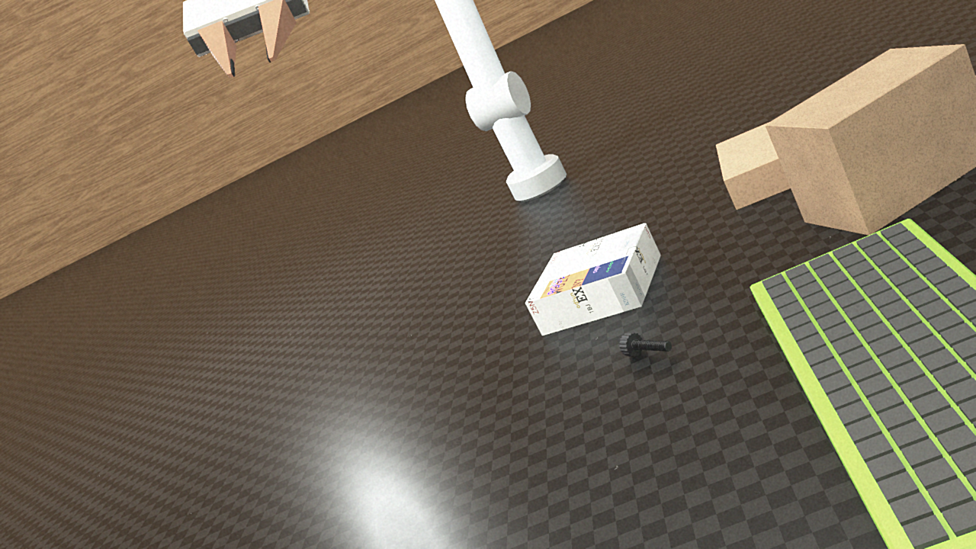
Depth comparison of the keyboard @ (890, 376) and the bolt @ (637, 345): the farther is the bolt.
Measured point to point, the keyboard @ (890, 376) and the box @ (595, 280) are 0.332 m apart.
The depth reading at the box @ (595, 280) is 0.882 m.
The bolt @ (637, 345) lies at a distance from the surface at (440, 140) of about 1.436 m.
